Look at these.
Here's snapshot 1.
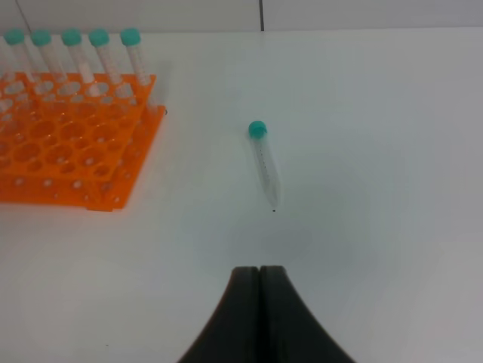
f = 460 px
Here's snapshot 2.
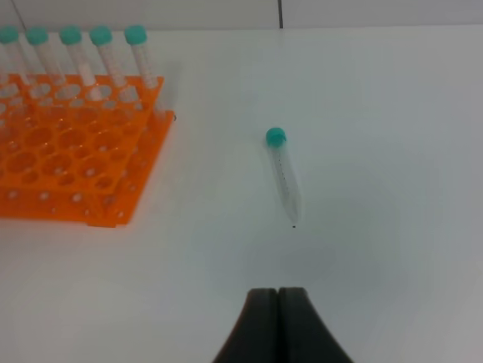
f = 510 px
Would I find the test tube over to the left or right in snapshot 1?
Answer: Left.
